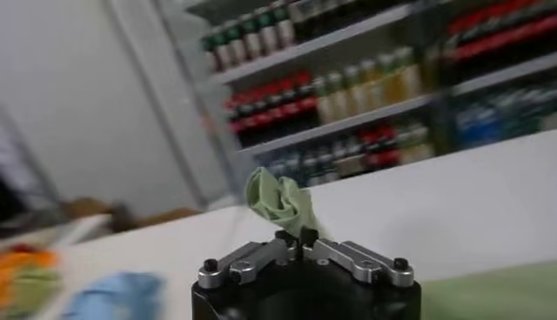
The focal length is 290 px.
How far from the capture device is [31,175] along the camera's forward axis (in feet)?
7.830

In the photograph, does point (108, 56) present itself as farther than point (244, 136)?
Yes

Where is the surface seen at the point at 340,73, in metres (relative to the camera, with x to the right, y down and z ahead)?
(0.280, -0.411, 1.296)

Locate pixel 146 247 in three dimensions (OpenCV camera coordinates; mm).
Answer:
(-304, 190, 657)

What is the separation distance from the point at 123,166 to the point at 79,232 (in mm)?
1486

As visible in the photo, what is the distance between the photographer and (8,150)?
228.5 cm

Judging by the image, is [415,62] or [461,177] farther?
[415,62]

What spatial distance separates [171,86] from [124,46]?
0.391m

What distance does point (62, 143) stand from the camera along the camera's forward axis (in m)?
2.281

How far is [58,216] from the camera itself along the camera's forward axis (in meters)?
2.389

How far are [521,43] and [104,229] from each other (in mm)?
1724

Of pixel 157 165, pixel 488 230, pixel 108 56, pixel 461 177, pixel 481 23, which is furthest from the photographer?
pixel 157 165

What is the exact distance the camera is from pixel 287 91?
4.275 feet

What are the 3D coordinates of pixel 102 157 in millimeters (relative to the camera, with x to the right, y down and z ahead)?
(-1422, -54, 2298)

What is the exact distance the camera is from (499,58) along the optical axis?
3.770ft

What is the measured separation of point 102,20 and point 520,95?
2.382 metres

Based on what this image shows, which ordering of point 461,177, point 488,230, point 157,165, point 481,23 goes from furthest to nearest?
point 157,165 > point 481,23 > point 461,177 > point 488,230

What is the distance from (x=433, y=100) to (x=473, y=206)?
872mm

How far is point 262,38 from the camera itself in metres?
1.247

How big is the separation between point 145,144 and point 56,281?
67.00 inches

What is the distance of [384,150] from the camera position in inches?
52.16

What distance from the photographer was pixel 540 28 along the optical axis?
3.521 ft

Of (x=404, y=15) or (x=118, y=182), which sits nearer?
(x=404, y=15)
